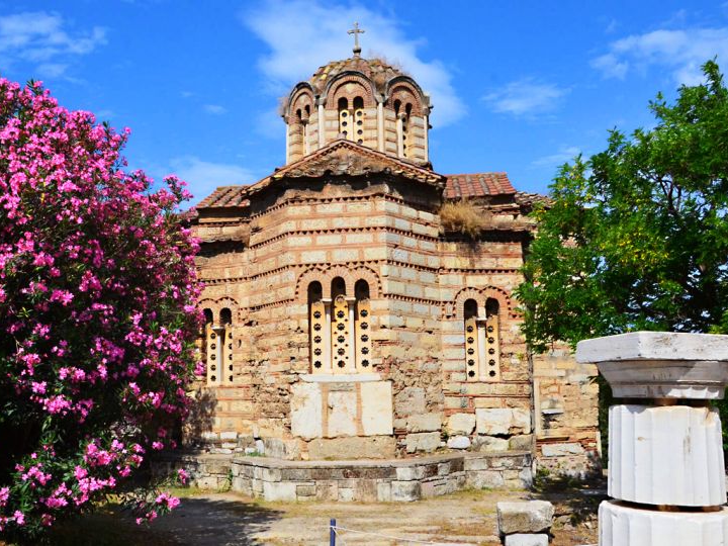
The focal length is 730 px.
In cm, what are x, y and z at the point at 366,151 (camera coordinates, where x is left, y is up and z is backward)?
(-5, 247, -1472)

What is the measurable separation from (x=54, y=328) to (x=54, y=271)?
67 cm

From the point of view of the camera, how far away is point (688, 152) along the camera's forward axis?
10.2 meters

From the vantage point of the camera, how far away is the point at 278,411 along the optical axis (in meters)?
14.1

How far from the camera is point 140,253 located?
332 inches

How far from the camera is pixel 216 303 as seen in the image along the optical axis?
53.2 feet

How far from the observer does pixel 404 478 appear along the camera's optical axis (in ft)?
41.6

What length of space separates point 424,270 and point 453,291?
0.85 m

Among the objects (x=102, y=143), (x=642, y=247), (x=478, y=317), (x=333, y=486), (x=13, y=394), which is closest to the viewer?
(x=13, y=394)

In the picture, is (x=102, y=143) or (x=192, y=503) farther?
(x=192, y=503)

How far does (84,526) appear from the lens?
9408 millimetres

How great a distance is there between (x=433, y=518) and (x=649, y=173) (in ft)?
20.3

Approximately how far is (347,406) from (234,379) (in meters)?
3.57

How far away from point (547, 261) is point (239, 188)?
949 centimetres

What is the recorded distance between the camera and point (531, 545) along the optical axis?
28.8ft

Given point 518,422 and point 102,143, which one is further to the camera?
point 518,422

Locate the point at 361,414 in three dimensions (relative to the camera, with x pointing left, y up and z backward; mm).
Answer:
(49, -2596, -13370)

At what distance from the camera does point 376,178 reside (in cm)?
1416

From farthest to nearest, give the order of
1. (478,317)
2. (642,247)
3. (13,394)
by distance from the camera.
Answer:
(478,317)
(642,247)
(13,394)

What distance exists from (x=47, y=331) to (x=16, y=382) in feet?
1.85

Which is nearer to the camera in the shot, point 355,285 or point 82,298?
point 82,298

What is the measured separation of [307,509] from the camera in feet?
39.8

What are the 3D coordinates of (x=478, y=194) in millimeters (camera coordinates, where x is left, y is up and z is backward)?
(-2635, 1802, -16771)
